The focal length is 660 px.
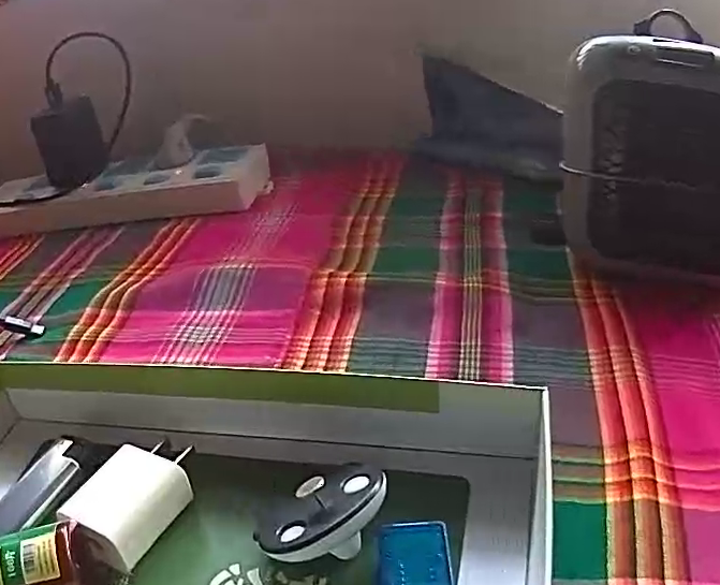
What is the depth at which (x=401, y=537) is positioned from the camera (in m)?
0.194

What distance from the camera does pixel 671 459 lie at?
235mm

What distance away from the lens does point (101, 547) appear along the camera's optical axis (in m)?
0.200

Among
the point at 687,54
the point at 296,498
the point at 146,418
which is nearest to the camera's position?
the point at 296,498

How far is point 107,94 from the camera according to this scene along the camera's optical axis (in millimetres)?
551

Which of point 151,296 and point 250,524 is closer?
point 250,524

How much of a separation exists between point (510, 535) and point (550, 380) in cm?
9.2

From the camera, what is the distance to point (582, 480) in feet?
0.755

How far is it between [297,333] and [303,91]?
0.909 ft

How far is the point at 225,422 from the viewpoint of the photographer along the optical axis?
0.251m

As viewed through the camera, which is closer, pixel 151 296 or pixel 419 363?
pixel 419 363

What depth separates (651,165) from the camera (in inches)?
12.21

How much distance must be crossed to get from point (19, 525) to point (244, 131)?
1.333ft

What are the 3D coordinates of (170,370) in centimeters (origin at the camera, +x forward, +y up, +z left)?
(24.9, -2.9, 7.4)

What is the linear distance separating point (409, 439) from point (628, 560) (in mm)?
90

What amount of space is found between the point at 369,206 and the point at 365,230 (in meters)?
0.039

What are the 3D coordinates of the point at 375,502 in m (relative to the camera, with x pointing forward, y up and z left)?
(0.197, -0.065, -0.005)

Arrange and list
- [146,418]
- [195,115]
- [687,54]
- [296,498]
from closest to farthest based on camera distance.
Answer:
[296,498] < [146,418] < [687,54] < [195,115]

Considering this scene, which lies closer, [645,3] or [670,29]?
[670,29]

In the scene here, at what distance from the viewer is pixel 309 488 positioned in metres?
0.206

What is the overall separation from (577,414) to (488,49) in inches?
12.91

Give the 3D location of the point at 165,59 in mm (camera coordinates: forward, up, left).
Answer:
(530, 208, 160)

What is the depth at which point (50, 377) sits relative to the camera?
0.265 meters
